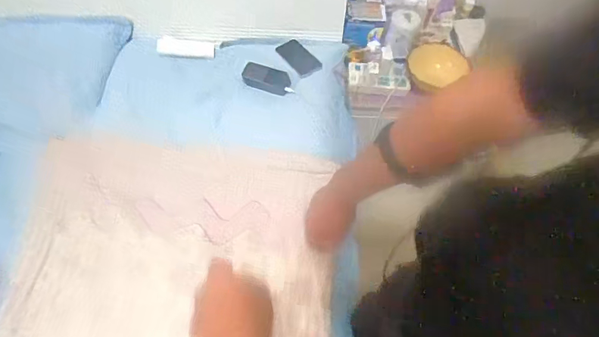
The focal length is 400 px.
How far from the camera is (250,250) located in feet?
3.039

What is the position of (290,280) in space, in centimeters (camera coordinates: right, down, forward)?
(-2.1, 25.1, 88.9)

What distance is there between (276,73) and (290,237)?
1.476 ft

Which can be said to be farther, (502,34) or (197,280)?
(502,34)

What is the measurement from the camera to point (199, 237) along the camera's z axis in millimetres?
950

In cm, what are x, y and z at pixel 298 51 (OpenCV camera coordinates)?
(-0.4, -34.7, 117.4)

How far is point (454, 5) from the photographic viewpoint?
4.195 feet

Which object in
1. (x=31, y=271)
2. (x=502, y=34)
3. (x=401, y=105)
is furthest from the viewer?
(x=401, y=105)

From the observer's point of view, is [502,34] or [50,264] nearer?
[50,264]

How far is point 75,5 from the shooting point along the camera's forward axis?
1.122 m

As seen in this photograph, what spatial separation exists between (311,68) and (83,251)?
0.770m

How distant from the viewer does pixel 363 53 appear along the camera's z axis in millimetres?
1228

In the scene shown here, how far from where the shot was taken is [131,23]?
3.884 feet

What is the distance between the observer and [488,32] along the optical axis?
3.461 ft

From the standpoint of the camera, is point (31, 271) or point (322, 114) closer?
point (31, 271)

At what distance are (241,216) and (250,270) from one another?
0.132 m

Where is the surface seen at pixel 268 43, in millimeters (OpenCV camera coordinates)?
(-92, -369, 1167)

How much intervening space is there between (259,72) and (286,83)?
79 mm

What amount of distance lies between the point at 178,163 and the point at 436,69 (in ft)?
2.688

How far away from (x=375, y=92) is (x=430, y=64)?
0.716 ft

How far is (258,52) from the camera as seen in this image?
45.96 inches

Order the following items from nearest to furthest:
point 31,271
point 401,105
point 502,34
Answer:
point 31,271 → point 502,34 → point 401,105

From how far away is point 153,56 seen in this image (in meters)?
1.110
